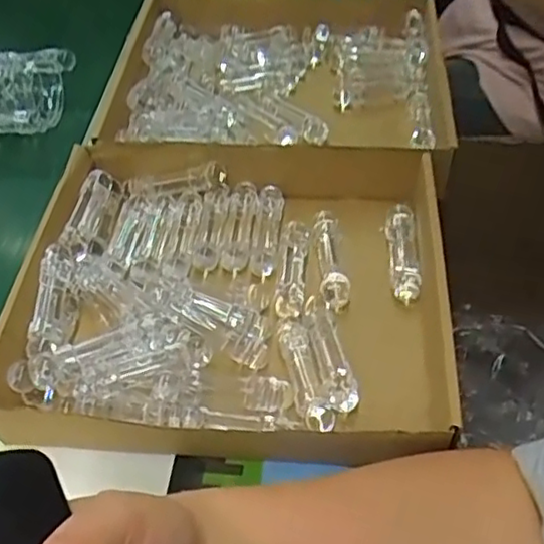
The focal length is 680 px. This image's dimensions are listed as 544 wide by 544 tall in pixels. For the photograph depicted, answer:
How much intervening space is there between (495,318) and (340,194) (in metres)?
0.49

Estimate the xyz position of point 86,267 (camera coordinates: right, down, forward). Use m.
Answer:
(-0.145, -0.003, 0.527)

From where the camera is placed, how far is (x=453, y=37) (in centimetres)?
93.4

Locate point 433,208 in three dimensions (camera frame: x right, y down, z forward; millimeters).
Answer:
(129, -51, 551)

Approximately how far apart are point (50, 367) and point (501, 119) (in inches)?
26.58

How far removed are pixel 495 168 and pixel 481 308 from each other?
0.846 feet

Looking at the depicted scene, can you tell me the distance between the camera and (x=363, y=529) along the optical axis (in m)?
0.33

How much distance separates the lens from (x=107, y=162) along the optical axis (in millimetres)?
611

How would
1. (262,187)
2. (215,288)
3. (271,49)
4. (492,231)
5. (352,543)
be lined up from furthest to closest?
(492,231) > (271,49) > (262,187) > (215,288) > (352,543)

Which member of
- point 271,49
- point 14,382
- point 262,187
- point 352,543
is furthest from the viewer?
point 271,49

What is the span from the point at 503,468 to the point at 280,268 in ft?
0.83

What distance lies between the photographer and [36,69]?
2.401 feet

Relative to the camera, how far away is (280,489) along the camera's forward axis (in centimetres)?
32.7

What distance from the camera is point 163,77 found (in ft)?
2.35

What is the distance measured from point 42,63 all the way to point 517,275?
2.155 feet

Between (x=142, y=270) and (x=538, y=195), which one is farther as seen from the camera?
(x=538, y=195)

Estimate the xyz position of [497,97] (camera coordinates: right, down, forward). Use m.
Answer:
(0.286, -0.221, 0.883)

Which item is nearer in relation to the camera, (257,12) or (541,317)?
(257,12)

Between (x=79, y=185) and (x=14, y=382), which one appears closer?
(x=14, y=382)

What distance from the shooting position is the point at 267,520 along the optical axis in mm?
311

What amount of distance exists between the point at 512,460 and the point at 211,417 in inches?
7.45

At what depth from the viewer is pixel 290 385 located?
1.555 feet

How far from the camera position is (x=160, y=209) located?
0.59 metres
